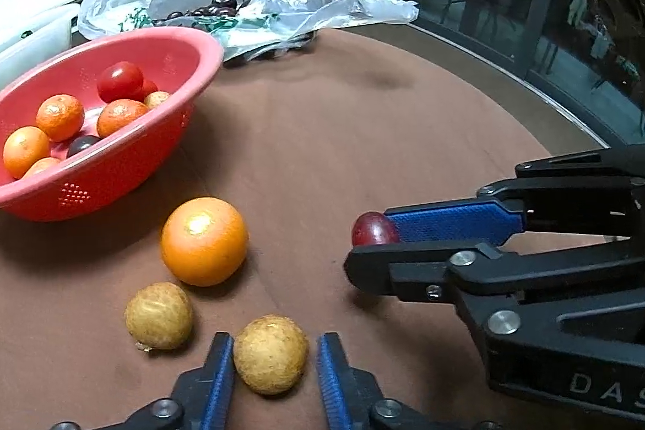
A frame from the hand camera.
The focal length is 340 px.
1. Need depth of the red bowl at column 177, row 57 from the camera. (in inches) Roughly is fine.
about 8 in
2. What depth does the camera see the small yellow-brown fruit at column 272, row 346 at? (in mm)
about 109 mm
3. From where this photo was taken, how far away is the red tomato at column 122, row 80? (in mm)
about 177 mm
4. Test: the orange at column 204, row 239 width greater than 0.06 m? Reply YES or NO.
NO
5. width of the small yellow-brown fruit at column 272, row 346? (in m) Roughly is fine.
about 0.03 m
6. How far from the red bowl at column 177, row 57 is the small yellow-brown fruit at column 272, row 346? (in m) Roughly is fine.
about 0.21 m
